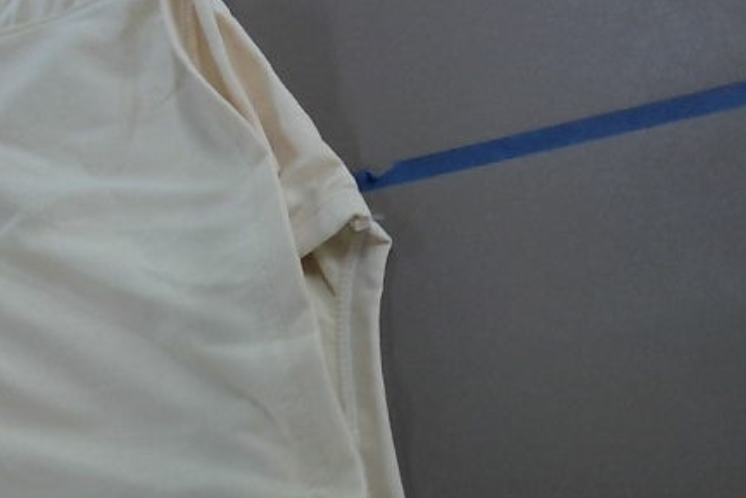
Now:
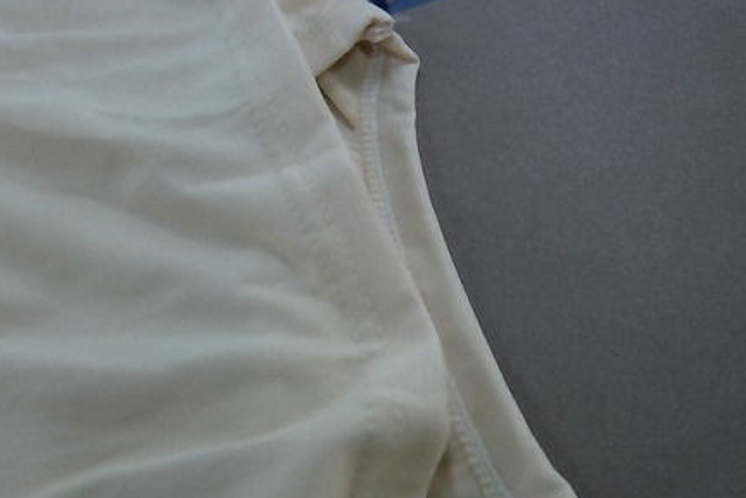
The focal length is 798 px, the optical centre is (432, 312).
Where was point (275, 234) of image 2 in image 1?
[263, 391]
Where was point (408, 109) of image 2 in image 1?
[377, 287]
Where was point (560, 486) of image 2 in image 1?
out of view
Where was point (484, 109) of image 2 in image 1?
[433, 295]
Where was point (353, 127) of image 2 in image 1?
[334, 293]
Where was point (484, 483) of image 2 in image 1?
out of view
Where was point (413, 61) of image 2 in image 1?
[387, 242]
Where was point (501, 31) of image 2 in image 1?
[457, 224]
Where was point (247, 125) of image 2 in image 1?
[251, 295]
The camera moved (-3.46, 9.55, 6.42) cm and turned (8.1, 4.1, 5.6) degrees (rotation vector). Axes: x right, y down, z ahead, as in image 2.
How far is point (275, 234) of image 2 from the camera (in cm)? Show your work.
Same point in image 1: (263, 391)
Lens distortion: small
Corrected for the turn = (263, 391) rotated by (-8.1, -4.1, -5.6) degrees = (212, 530)
Disparity in y = 530 − 234 = 296 px
Pixels from centre = 530 − 312 = 218 px
Depth = (focal length × move down − pixels from centre × move ahead) / disparity = (798 × 9.55 − 218 × 6.42) / 296 = (7620.9 − 1399.56) / 296 = 6221.34 / 296 = 21.0 cm
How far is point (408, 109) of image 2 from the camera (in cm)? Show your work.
Same point in image 1: (377, 287)
Lens distortion: small
Corrected for the turn = (377, 287) rotated by (-8.1, -4.1, -5.6) degrees = (322, 409)
Disparity in y = 409 − 109 = 300 px
Pixels from centre = 409 − 312 = 97 px
Depth = (focal length × move down − pixels from centre × move ahead) / disparity = (798 × 9.55 − 97 × 6.42) / 300 = (7620.9 − 622.74) / 300 = 6998.16 / 300 = 23.3 cm
